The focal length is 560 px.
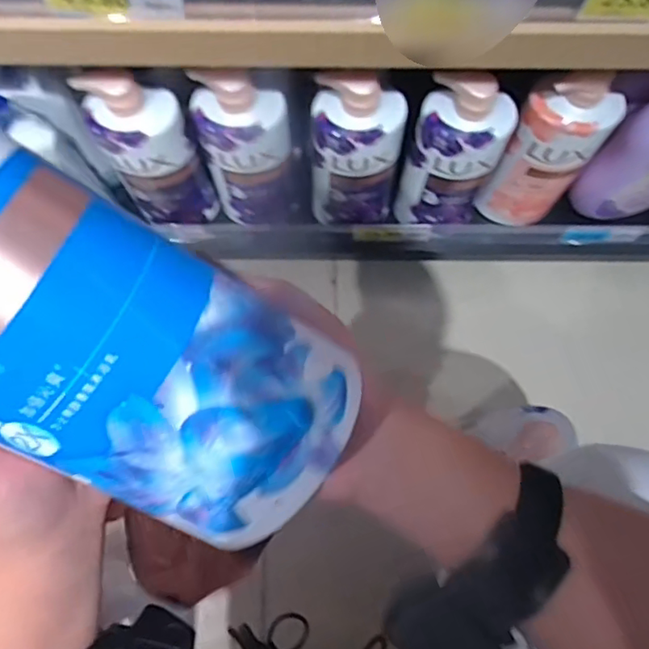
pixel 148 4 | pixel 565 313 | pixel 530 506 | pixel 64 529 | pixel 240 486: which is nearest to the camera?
pixel 240 486

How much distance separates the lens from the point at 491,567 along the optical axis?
10.51 inches

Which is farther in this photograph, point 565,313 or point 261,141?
point 565,313

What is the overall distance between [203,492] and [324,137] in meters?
0.429

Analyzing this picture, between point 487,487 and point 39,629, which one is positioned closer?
point 39,629

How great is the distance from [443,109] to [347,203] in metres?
0.165

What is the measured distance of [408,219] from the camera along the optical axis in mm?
721

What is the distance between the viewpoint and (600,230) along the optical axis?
73.7 centimetres

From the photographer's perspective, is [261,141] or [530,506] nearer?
[530,506]

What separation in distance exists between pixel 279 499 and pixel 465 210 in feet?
1.887

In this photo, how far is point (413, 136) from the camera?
0.581 m

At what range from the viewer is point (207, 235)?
0.717 meters

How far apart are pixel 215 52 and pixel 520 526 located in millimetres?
441

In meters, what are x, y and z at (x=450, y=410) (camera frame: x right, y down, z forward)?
(0.173, 0.118, 0.774)

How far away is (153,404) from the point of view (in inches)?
6.97

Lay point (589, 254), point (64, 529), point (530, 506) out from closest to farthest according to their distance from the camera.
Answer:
point (64, 529) < point (530, 506) < point (589, 254)

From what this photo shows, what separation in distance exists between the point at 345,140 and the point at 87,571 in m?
0.435

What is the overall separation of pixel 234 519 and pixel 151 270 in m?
0.097

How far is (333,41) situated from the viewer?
465 millimetres

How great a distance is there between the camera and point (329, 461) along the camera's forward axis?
0.206 metres

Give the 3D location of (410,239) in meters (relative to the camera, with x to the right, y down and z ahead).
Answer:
(0.110, -0.109, 0.721)

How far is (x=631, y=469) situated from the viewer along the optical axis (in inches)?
13.06

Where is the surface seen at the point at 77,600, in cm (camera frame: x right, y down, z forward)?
(-10.6, 11.8, 24.1)
